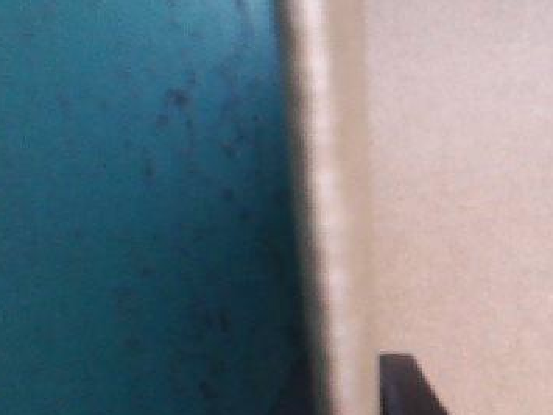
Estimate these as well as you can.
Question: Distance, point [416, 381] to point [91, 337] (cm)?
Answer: 12.0

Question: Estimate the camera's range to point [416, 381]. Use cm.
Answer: 10.3

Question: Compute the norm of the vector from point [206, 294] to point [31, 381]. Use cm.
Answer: 5.0

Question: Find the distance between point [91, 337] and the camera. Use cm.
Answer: 20.3

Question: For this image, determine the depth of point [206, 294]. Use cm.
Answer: 19.9

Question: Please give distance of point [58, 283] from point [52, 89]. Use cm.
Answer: 4.8

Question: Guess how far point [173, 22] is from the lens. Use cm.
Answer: 19.1

